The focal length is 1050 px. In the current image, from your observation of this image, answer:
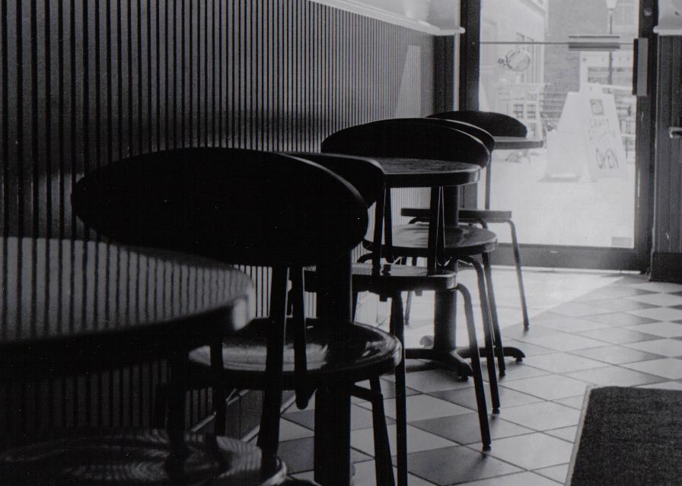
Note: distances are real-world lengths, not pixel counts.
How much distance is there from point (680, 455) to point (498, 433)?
50cm

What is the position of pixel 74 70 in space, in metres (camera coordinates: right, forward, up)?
(-0.50, 1.98, 0.33)

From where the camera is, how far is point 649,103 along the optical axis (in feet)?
18.5

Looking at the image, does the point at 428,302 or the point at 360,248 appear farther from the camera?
the point at 428,302

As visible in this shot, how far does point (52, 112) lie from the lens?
1.91m

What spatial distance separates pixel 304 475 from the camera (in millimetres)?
2595

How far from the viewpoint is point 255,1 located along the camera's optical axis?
9.63 feet

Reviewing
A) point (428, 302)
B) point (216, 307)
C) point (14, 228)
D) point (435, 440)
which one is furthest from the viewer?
point (428, 302)

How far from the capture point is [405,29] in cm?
502

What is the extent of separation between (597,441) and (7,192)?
1.78 m

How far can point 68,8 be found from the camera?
194 cm

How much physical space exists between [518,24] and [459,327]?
2287 mm

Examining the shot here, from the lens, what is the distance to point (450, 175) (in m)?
2.30

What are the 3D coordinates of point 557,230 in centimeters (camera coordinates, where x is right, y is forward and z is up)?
(122, 590, 7)

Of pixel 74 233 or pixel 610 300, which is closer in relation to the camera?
pixel 74 233

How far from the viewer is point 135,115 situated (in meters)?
2.24

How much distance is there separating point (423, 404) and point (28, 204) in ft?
5.70

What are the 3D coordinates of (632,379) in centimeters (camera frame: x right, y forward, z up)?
(99, 354, -46)

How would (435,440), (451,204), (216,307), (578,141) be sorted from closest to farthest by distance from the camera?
(216,307)
(435,440)
(451,204)
(578,141)

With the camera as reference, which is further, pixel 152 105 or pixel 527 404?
pixel 527 404

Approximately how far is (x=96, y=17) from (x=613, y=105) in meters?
4.23

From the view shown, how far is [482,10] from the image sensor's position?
5978mm

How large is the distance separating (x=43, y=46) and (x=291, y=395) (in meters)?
1.71
